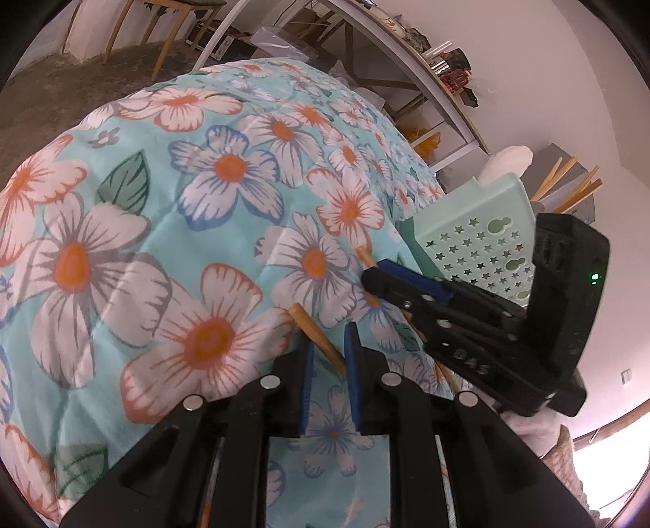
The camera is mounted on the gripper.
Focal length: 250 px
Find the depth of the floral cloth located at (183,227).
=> about 8.7 cm
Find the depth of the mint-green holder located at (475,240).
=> about 20.7 cm
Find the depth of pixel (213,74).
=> about 15.2 cm
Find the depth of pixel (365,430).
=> about 6.4 cm
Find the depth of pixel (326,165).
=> about 15.9 cm
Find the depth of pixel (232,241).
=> about 10.1 cm
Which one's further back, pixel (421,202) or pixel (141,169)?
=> pixel (421,202)
